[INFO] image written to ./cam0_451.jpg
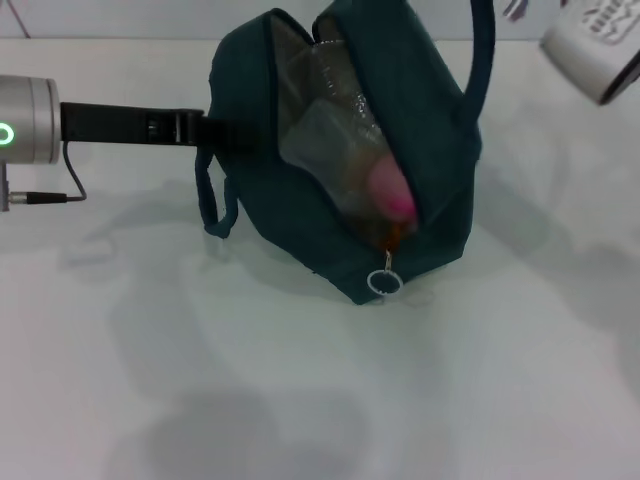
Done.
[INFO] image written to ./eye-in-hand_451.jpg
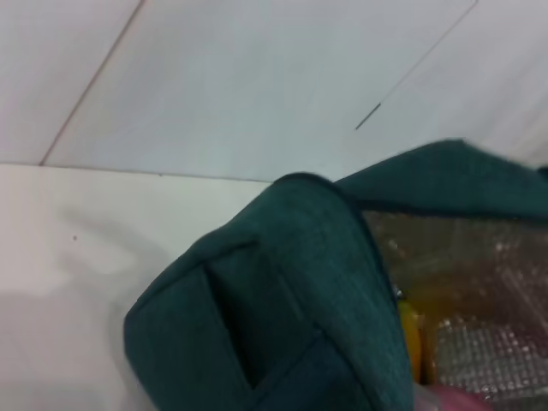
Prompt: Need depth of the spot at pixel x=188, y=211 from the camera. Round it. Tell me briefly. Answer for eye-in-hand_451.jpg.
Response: The depth is 48 cm.

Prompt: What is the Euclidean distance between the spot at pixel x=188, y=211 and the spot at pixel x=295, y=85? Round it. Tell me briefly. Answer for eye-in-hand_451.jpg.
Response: 16 cm

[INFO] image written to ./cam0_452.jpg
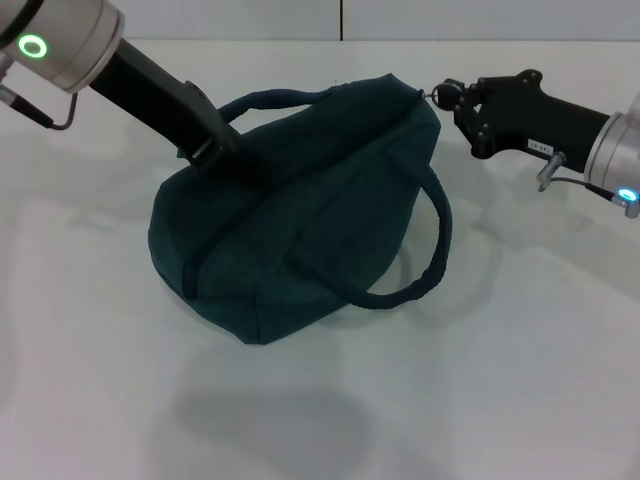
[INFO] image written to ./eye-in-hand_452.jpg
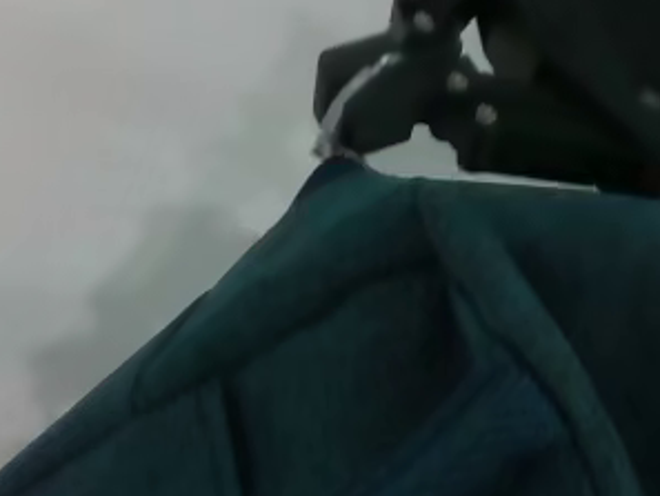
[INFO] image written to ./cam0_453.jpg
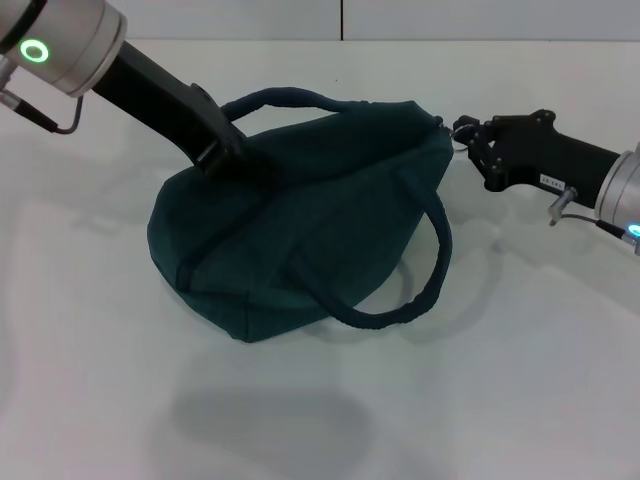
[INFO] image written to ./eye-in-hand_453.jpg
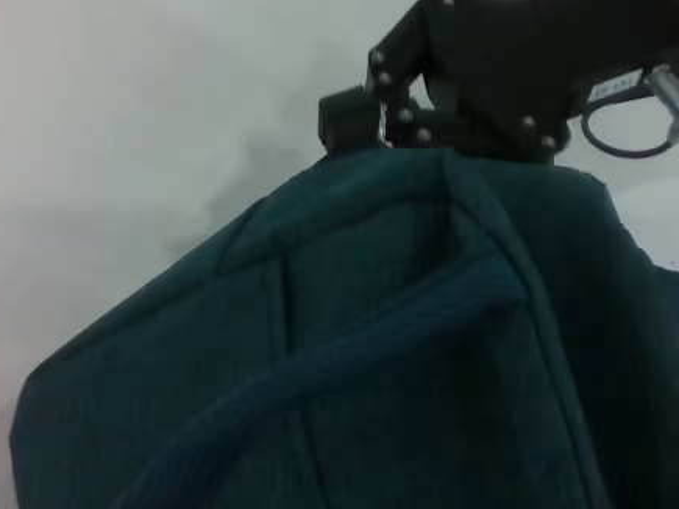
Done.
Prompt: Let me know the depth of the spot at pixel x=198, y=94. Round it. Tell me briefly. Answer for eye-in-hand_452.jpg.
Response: Close to 46 cm.

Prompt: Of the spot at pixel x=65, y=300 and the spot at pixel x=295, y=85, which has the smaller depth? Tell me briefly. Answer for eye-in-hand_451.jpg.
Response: The spot at pixel x=65, y=300 is closest.

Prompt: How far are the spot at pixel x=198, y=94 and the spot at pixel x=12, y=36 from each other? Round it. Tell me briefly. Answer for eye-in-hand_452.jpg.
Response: Approximately 6 cm.

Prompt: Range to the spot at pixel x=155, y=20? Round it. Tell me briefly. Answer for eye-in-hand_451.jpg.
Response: The spot at pixel x=155, y=20 sits about 34 cm away.

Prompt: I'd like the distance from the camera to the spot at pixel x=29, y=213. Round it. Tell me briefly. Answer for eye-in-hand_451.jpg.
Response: 35 cm from the camera.

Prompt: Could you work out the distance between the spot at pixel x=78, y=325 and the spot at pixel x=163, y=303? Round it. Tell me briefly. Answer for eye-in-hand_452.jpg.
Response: I'd say 3 cm.

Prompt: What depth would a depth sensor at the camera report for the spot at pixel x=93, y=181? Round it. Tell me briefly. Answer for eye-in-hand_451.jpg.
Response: About 42 cm.

